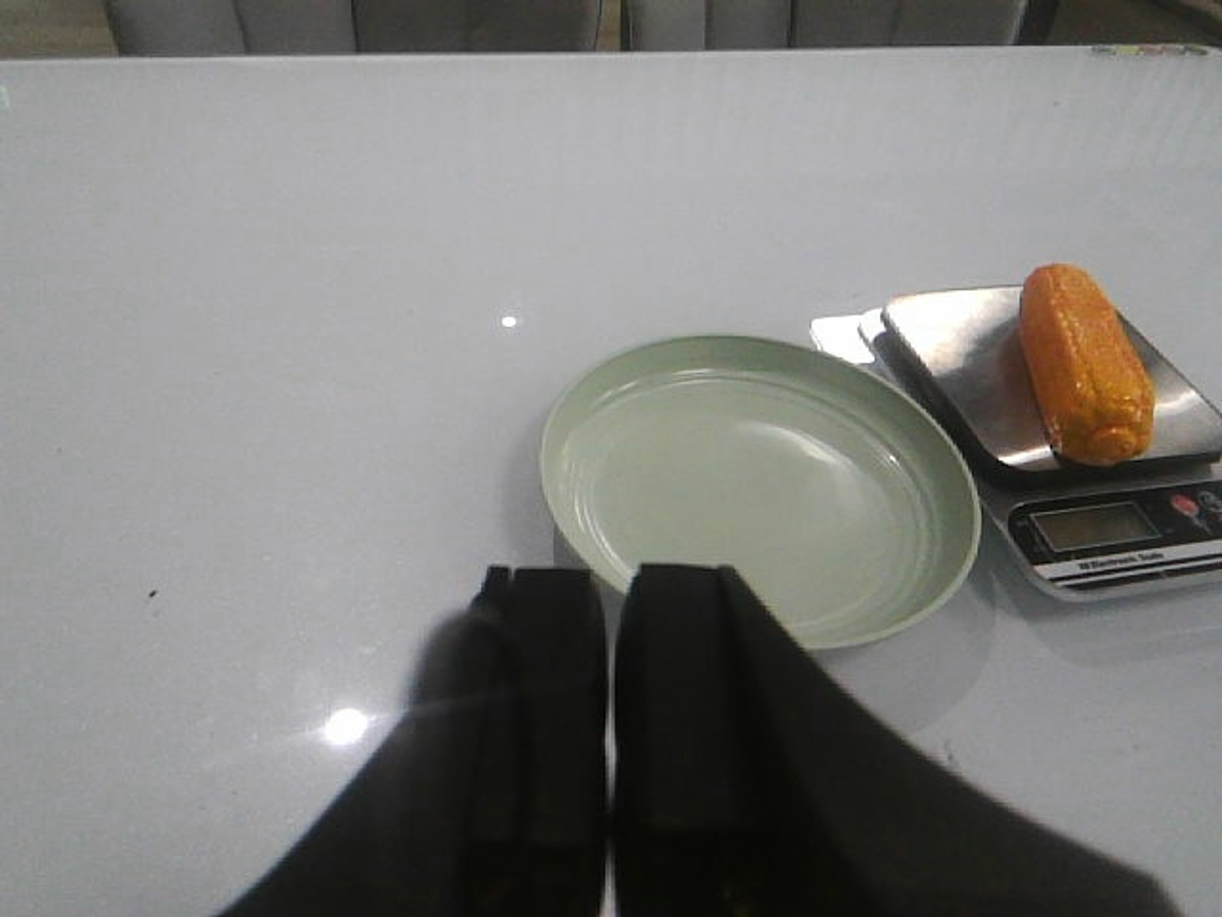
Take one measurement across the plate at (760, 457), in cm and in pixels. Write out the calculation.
Physical size ≈ 19.5 cm
Edges: (549, 422), (977, 548)
Size in pixels = √((977 − 549)² + (548 − 422)²) = 446 px
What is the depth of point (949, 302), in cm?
51.9
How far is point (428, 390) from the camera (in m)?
0.486
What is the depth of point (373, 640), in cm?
37.0
